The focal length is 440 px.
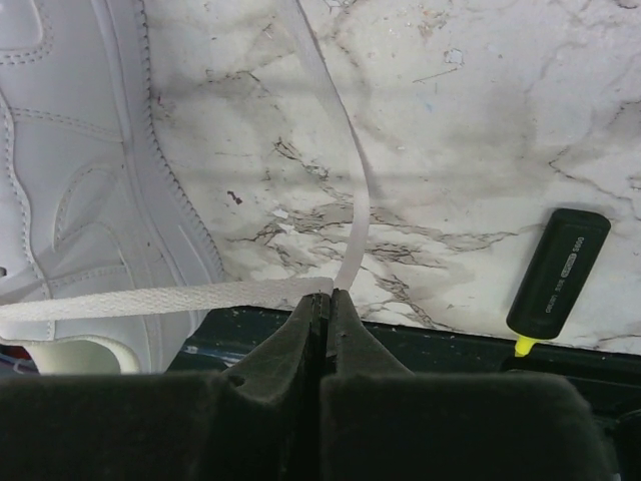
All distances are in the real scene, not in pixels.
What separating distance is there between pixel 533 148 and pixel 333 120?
84 mm

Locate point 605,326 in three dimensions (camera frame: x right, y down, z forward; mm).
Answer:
(154, 46, 223)

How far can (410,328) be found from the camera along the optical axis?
273 millimetres

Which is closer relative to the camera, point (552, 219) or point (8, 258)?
point (8, 258)

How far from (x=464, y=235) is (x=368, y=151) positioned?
64 mm

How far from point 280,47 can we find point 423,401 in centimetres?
17.0

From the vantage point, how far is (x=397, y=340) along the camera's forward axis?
0.284 meters

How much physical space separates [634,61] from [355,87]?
9.9 cm

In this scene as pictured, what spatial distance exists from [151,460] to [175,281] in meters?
0.207

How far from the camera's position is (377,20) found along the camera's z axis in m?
0.157

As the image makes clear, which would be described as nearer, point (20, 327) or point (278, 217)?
point (20, 327)

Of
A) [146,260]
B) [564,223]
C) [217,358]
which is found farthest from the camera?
[217,358]

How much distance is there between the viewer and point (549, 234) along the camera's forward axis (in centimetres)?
19.0

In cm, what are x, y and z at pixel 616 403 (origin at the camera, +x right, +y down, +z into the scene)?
(17.9, 9.8, 24.9)

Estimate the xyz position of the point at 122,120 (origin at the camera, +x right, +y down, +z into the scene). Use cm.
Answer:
(-8.1, -4.9, 18.3)

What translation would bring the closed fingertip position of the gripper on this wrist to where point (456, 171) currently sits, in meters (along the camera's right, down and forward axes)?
(0.056, -0.050, 0.039)

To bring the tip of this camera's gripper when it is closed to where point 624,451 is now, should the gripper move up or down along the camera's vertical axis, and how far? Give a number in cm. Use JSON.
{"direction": "down", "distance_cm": 10.2}

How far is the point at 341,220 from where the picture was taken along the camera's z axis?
0.227 metres

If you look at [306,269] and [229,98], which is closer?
[229,98]

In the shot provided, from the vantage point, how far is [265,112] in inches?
7.76

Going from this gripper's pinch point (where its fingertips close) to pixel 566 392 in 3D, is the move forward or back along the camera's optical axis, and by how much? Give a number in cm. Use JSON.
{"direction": "back", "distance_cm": 11.7}

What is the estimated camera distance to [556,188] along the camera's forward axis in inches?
7.06

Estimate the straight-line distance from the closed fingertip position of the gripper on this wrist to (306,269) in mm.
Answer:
112

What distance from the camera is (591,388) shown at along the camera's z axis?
0.819 ft

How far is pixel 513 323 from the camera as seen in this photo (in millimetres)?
223

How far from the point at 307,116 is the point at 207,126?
0.171 feet

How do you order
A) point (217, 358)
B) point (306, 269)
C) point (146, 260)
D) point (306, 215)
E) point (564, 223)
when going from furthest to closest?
point (217, 358) > point (306, 269) > point (306, 215) > point (146, 260) > point (564, 223)
